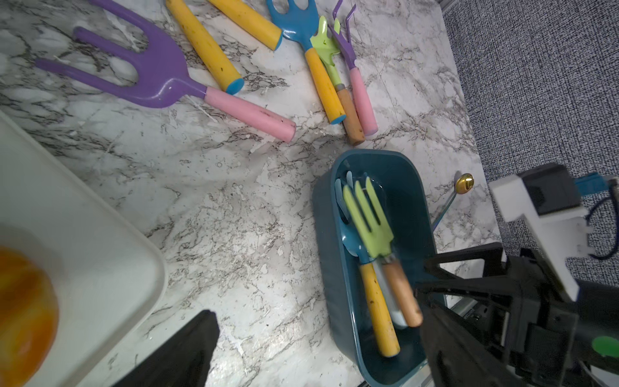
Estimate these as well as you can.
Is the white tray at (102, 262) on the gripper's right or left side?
left
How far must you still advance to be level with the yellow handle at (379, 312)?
4.2 in
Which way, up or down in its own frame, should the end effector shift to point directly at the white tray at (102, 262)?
down
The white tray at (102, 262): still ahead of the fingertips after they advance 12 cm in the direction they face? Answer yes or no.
no
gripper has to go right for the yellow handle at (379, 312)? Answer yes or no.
yes
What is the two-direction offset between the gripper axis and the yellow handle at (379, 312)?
2.9 in right and 5.5 in down
